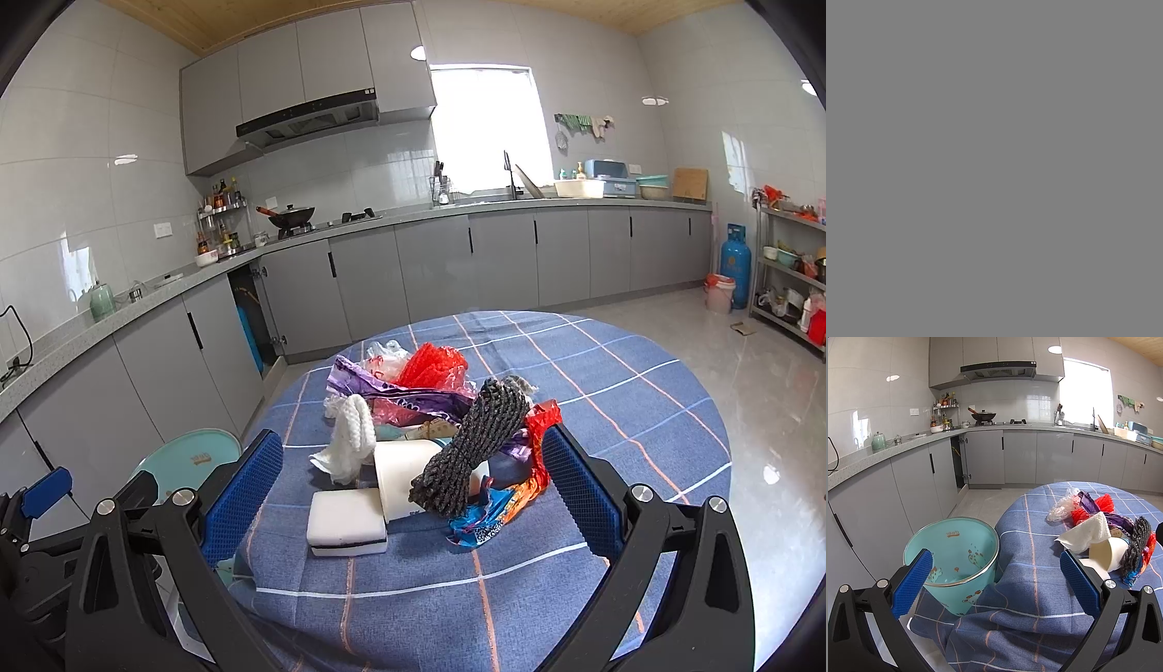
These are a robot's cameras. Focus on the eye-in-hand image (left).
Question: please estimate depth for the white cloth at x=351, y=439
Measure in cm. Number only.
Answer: 24.0

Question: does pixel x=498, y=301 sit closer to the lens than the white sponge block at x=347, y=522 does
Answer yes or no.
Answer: no

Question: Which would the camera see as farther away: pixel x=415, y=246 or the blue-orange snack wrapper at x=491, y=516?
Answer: pixel x=415, y=246

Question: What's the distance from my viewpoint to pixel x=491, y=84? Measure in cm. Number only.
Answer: 189.2

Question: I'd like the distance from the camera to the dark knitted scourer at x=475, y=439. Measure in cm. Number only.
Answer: 21.3

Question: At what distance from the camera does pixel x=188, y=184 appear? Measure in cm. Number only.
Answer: 168.6

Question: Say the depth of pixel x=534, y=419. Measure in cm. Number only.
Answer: 23.9

